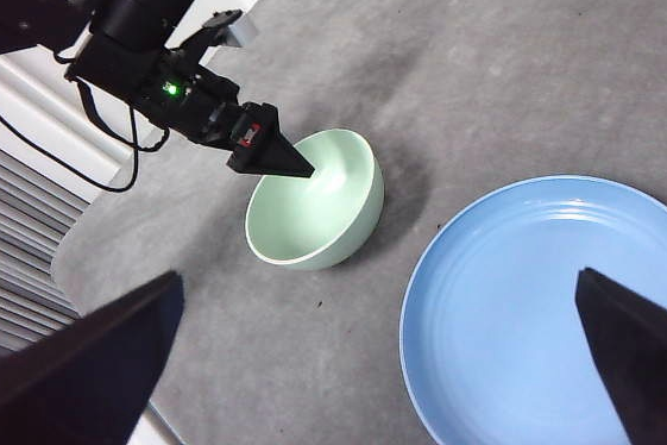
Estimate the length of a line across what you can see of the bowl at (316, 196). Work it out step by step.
Physical size ≈ 13.3 cm
Edges: (263, 260), (372, 151)
Size in pixels = √((372 − 263)² + (260 − 151)²) = 154 px
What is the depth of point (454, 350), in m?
0.364
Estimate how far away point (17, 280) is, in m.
1.313
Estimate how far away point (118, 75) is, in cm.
38.5
